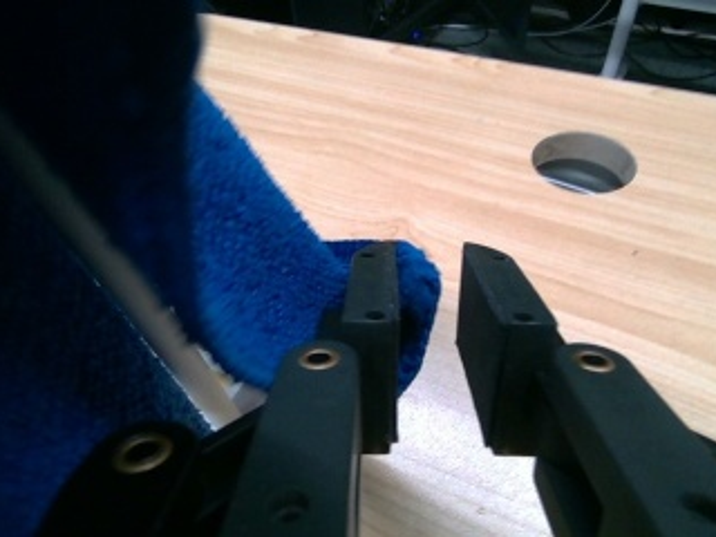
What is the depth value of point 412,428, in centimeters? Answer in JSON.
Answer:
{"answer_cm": 15.9}
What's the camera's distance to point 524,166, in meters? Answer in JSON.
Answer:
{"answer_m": 0.239}
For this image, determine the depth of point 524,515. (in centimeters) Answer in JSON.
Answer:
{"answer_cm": 13.7}
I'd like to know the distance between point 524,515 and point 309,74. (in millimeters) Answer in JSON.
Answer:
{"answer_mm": 285}
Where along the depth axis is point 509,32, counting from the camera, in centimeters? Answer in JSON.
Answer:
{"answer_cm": 134.9}
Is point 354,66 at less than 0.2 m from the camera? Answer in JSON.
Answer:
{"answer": false}
